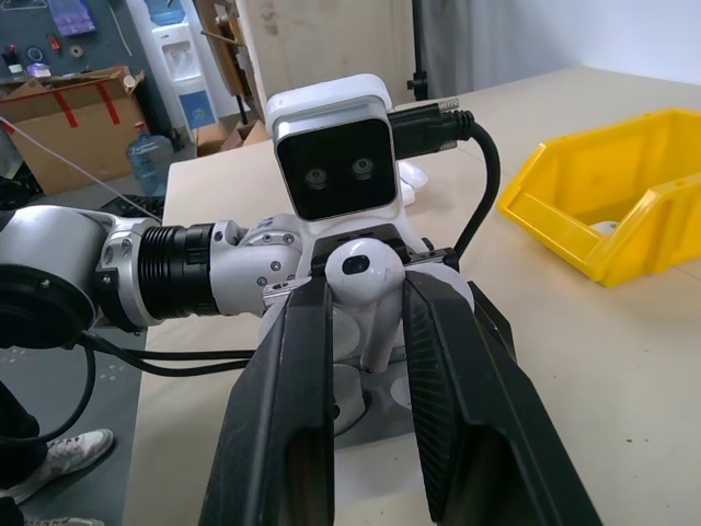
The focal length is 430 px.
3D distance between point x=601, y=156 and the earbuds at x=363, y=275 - 38.3 cm
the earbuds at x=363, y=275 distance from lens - 9.7 cm
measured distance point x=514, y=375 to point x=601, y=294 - 30.5 cm
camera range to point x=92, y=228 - 24.6 cm
